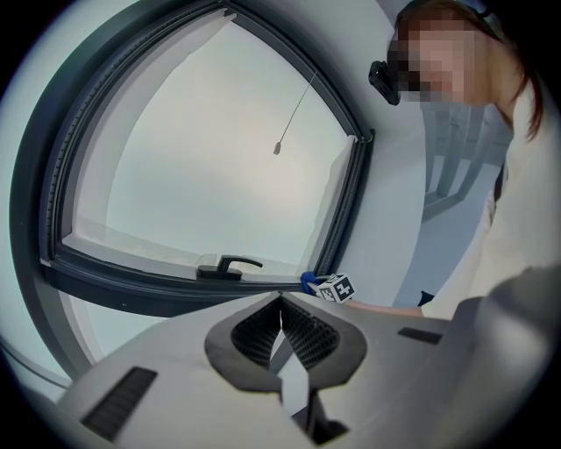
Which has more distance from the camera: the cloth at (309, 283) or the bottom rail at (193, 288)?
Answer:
The more distant is the cloth.
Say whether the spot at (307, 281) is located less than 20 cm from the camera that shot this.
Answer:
no
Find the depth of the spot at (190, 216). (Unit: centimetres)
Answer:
The depth is 27.1 cm.
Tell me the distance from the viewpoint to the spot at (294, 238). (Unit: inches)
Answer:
Looks like 19.3 in.
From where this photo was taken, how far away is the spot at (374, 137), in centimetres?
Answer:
Roughly 53.5 cm.
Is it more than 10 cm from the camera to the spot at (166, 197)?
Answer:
yes
